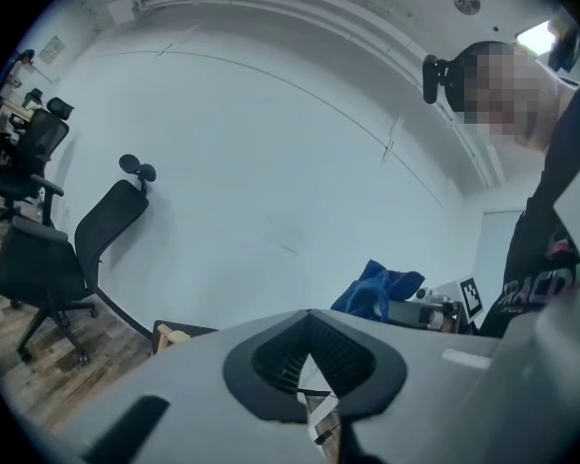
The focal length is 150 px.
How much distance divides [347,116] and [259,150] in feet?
2.41

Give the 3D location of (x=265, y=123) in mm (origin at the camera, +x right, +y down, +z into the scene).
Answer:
(-175, -720, 883)

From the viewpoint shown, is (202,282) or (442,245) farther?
(442,245)

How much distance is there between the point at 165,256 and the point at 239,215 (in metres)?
0.54

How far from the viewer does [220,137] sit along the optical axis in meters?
0.85

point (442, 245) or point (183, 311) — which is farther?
point (442, 245)

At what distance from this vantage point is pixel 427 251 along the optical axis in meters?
1.02

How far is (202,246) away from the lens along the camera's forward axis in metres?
0.83

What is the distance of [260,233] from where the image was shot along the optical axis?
2.856 feet

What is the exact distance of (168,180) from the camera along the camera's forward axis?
808 millimetres

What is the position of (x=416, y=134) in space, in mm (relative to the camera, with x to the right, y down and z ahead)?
(1210, -983, 1040)

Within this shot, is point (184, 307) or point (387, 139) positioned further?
point (387, 139)

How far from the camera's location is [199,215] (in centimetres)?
83.2

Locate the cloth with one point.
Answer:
[379,289]

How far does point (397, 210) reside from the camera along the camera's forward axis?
982 millimetres

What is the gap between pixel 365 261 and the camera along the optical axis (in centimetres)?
94.4

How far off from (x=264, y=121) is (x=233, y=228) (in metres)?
0.73

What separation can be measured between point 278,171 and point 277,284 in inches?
27.11
